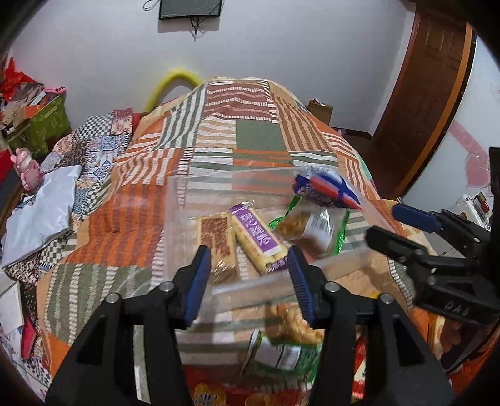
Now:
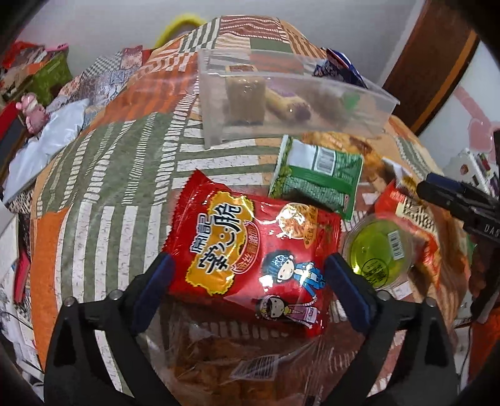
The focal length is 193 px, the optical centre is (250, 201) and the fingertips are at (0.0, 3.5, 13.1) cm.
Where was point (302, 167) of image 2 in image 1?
[267, 364]
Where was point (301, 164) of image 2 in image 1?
[267, 362]
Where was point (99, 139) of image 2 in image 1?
[88, 283]
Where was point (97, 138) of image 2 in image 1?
[85, 281]
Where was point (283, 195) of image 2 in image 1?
[252, 375]
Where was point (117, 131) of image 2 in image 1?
[102, 279]
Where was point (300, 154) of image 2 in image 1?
[267, 354]
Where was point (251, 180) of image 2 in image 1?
[226, 360]
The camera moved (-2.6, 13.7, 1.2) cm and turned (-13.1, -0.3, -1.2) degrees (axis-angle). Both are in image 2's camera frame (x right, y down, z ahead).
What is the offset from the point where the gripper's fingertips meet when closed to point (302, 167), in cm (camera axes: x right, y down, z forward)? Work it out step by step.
Match in image 1: (267, 364)
Lens distortion: too large to triangulate
Depth by eye ≈ 13.9 cm
Right of the camera ≈ 3.8 cm
Down from the camera ≈ -2.6 cm
Offset = (right, down, depth) - fingertips = (3.8, -2.6, 13.9) - (0.0, 3.5, 13.1) = (3.8, -6.1, 0.8) cm
If I closed now, would that point be between the fingertips? no
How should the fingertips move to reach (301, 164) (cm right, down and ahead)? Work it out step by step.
Match in image 1: (267, 362)
Lens distortion: too large to triangulate
Depth by eye ≈ 14.0 cm
Right of the camera ≈ 3.8 cm
Down from the camera ≈ -2.8 cm
Offset = (right, down, depth) - fingertips = (3.8, -2.8, 14.0) - (0.0, 3.5, 13.1) = (3.8, -6.3, 0.9) cm
If I closed now, would that point be between the fingertips? no
